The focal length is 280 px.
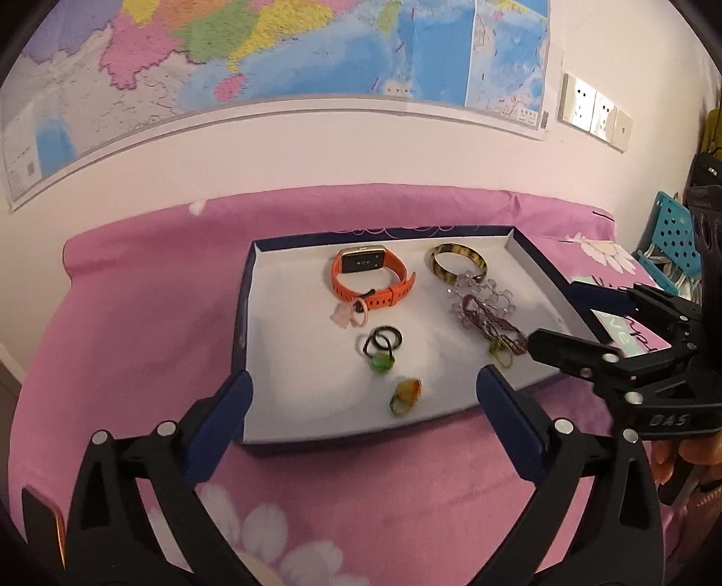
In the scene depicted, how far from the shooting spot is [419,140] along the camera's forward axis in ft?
0.986

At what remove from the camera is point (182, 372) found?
0.170 metres

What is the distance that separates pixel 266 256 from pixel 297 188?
10.5 centimetres

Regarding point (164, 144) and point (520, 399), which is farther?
point (164, 144)

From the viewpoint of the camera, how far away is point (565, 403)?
16.2 centimetres

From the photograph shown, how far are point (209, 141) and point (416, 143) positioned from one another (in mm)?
247

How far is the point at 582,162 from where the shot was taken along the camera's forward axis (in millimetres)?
344

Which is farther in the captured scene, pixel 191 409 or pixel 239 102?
pixel 239 102

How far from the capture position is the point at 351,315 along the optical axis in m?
0.215

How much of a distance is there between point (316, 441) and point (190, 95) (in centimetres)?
34.4

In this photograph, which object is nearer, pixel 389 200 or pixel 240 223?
pixel 240 223

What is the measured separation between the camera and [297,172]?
0.300 metres

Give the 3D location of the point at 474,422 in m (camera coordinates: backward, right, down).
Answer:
(-0.158, 0.073, 0.087)

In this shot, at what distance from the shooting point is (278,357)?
18.6cm

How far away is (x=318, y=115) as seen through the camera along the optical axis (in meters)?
0.260

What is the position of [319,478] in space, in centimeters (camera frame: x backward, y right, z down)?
(-12.9, -2.5, 10.6)

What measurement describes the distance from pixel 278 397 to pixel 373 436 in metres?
0.069

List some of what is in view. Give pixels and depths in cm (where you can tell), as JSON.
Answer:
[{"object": "green ring", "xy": [381, 362]}, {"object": "yellow-orange ring", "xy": [406, 395]}, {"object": "pink flowered bedsheet", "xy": [136, 325], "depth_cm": 19.5}, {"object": "tortoiseshell bangle", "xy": [457, 266]}, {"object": "orange smartwatch", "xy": [372, 280], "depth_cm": 25.2}, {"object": "wall map", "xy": [271, 54]}]
